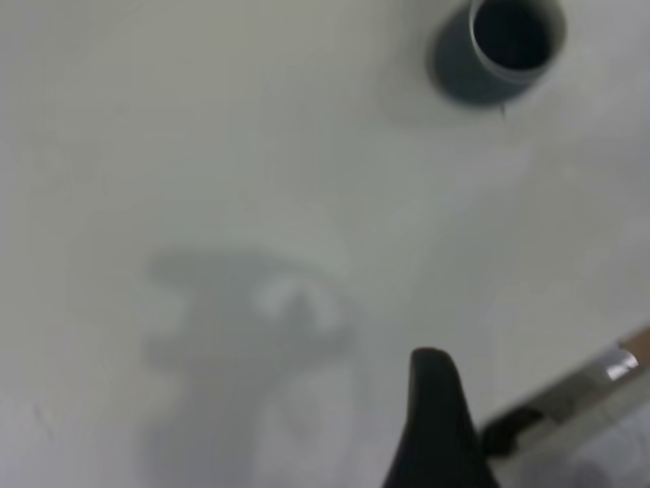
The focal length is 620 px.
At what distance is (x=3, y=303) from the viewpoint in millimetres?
506

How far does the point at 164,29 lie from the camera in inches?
20.55

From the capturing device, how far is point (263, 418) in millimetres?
532

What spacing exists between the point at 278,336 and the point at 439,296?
145mm

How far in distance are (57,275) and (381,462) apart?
1.034 ft

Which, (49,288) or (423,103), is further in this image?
(423,103)

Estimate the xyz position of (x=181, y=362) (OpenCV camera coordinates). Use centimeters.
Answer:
(-12.6, 9.3, 52.3)

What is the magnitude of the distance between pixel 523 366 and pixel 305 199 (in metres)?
0.246

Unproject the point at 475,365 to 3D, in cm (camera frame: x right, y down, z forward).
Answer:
(12.8, 10.2, 55.5)

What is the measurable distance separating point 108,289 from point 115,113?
5.72 inches

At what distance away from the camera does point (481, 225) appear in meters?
0.555

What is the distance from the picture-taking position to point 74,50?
0.513 meters

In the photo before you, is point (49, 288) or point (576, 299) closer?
point (49, 288)

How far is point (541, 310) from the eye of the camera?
22.12 inches

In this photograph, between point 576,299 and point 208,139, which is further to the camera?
point 576,299

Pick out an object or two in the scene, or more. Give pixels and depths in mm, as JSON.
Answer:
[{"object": "cup", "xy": [503, 46], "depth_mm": 533}, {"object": "metal strip", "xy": [589, 377], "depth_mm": 571}]

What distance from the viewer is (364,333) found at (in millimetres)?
543

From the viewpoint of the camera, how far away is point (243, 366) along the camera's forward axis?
20.86 inches
